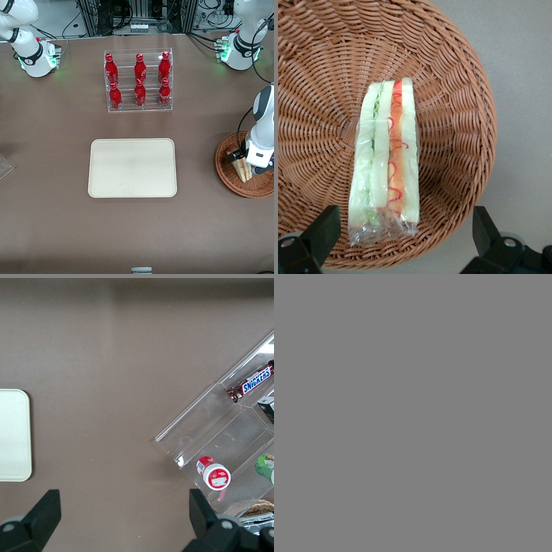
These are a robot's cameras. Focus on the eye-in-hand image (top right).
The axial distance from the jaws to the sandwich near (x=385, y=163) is 1.5 centimeters.
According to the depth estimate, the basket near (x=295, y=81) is 24.9 centimeters from the camera.
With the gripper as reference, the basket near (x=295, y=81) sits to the left.
